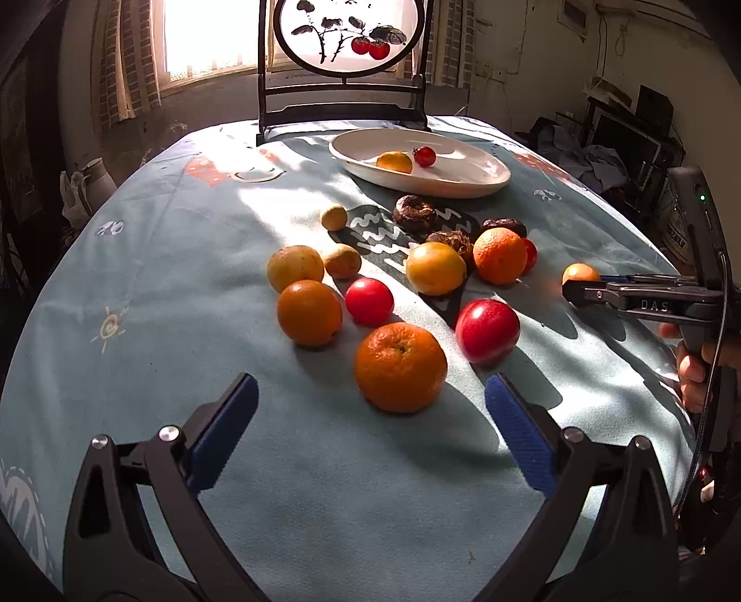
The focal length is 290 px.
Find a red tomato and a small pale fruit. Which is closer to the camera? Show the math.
Red tomato: pixel (369, 299), depth: about 17.1 cm
Small pale fruit: pixel (343, 262), depth: about 19.8 cm
Comparison: 17.1 < 19.8
Closer to the camera: red tomato
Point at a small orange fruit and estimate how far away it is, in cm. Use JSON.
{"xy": [399, 360], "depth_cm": 12.5}
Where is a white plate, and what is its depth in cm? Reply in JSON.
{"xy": [464, 172], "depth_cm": 38.5}
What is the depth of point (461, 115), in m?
1.087
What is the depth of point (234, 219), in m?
0.260
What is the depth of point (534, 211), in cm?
32.4
